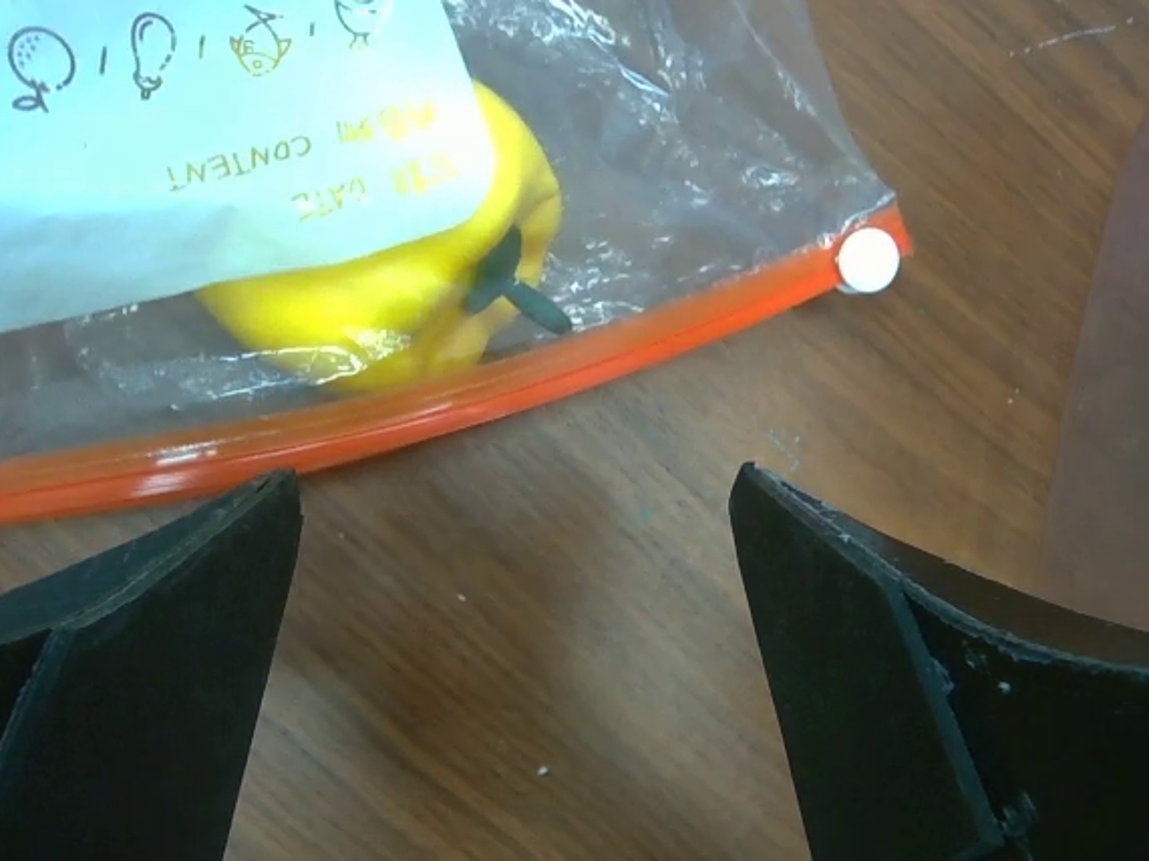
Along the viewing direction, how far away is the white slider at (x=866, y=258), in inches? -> 8 inches
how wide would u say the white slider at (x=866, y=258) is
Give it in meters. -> 0.02 meters
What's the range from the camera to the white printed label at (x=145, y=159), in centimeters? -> 14 centimeters
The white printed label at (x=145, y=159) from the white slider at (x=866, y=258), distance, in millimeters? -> 176 millimeters
